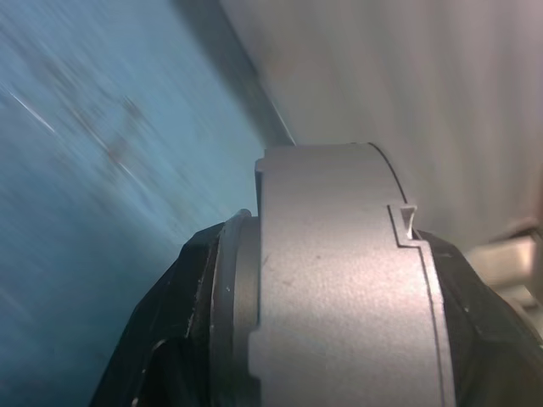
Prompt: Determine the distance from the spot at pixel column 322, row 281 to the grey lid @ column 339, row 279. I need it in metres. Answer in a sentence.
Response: The segment joining the spot at pixel column 322, row 281 and the grey lid @ column 339, row 279 has a length of 0.003 metres.

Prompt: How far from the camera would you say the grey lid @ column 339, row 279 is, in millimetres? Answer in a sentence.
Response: The distance from the camera to the grey lid @ column 339, row 279 is 63 millimetres.

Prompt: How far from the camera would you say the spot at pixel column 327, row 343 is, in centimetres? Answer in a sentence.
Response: The spot at pixel column 327, row 343 lies at roughly 5.9 centimetres from the camera.

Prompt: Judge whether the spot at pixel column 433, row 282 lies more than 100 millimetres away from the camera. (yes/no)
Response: no

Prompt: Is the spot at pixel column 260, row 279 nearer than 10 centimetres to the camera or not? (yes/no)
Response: yes

